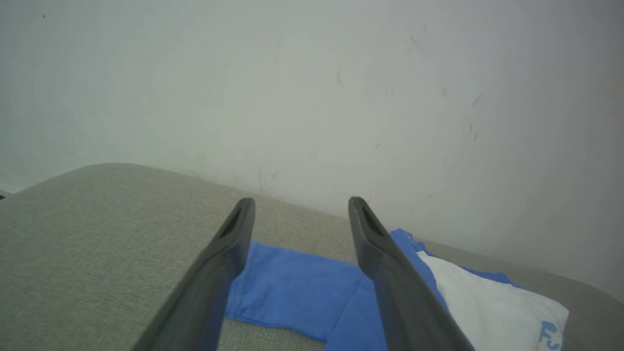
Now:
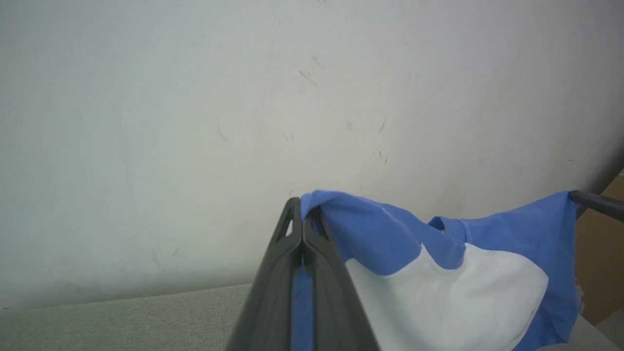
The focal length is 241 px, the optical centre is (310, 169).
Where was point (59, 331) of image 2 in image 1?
[197, 178]
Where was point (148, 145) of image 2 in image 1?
[288, 76]
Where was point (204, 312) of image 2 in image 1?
[292, 202]
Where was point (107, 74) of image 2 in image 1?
[280, 21]
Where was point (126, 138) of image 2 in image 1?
[276, 68]
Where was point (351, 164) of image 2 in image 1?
[438, 130]
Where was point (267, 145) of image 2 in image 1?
[370, 95]
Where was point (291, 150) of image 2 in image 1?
[388, 104]
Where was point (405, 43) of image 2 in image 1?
[507, 25]
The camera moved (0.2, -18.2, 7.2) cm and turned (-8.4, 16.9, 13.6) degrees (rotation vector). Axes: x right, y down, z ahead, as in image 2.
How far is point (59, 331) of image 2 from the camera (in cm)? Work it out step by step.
Same point in image 1: (197, 178)
Lens distortion: too large to triangulate
Depth by eye ≈ 27.7 cm
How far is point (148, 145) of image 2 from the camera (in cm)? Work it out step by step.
Same point in image 1: (288, 76)
Lens distortion: small
Corrected for the turn = (288, 76) rotated by (8.4, -16.9, -13.6) degrees = (177, 40)
Shift in y = 40 - 145 = -105 px
Pixels from centre = 40 - 169 = -129 px
Depth = (focal length × move down - pixels from centre × move ahead) / shift = (241 × (-18.2) - (-129) × 7.2) / (-105) = (-4386.2 - (-928.8)) / (-105) = -3457.4 / (-105) = 32.9 cm
